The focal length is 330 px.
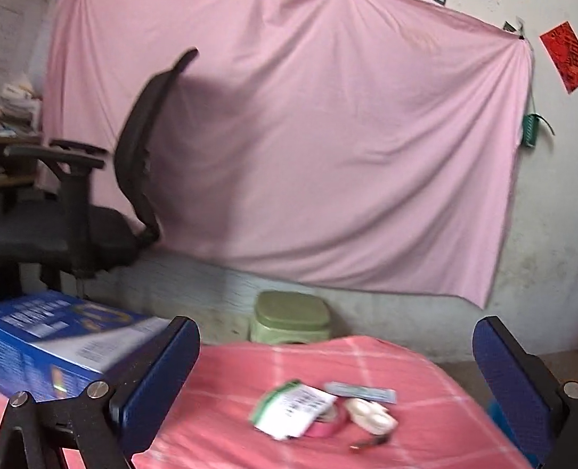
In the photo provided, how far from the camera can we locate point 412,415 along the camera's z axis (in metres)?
0.293

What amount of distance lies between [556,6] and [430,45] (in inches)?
38.25

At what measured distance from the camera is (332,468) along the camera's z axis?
218mm

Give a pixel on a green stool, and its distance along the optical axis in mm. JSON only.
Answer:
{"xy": [290, 317], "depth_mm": 953}

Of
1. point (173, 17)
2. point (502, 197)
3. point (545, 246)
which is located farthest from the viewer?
point (545, 246)

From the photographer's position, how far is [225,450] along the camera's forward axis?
0.227 metres

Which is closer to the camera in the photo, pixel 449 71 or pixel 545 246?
pixel 449 71

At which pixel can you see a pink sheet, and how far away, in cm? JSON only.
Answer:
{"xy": [289, 123], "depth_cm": 103.3}

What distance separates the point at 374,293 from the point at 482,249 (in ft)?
1.506

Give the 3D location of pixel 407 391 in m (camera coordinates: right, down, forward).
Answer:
(0.135, 0.188, 0.338)

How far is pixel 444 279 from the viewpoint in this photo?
1162mm

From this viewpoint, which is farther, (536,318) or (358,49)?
(536,318)

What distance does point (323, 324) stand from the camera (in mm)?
942

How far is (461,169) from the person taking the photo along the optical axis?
104.6cm

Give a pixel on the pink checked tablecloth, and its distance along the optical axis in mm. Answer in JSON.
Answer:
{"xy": [235, 468], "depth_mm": 207}

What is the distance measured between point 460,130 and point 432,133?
0.371 feet

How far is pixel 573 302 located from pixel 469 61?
1393 millimetres

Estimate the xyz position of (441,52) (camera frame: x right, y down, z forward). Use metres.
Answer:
(0.546, -0.680, 0.975)

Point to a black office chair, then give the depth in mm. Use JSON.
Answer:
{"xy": [81, 208], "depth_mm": 573}

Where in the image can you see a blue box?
(59, 340)

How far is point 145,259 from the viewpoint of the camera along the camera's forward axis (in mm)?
1149

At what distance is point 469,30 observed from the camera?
956 mm
